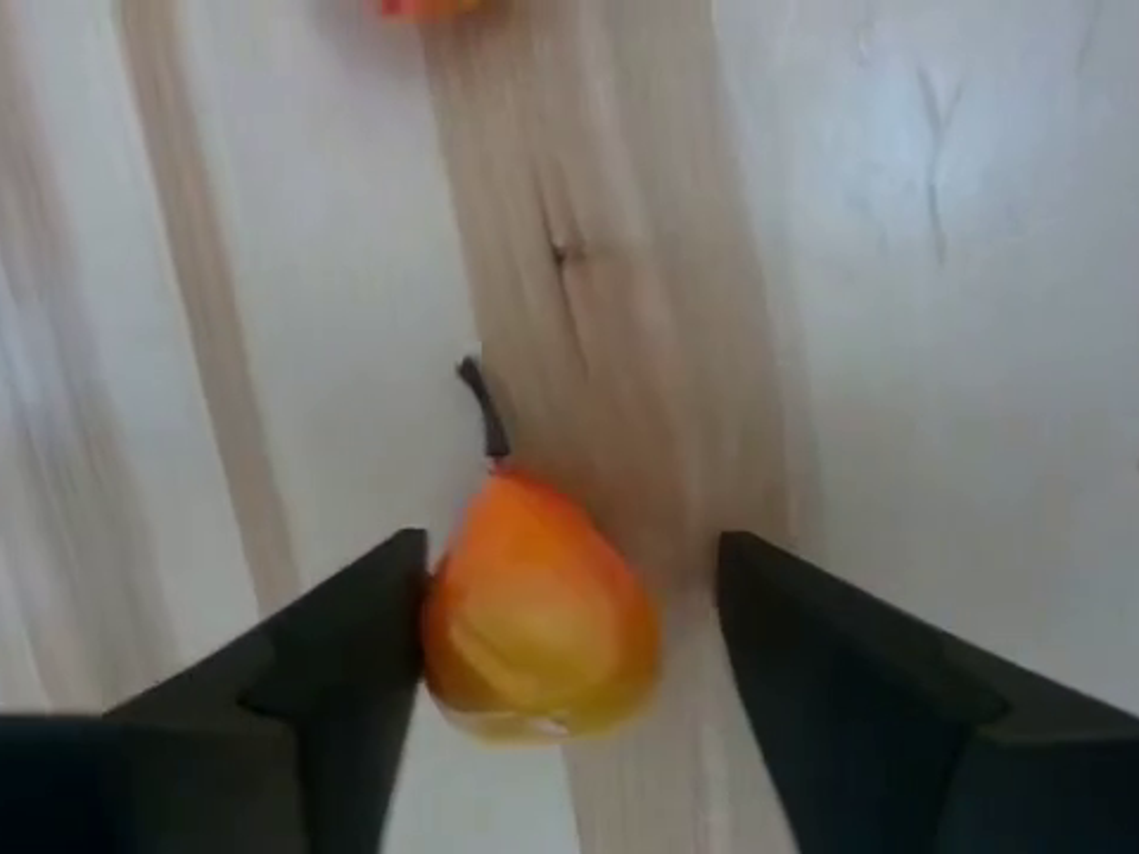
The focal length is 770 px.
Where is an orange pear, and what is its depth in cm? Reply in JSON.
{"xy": [537, 606], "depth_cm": 9.0}
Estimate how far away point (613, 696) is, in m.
0.091
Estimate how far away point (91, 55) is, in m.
0.111
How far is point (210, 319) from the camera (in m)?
0.115
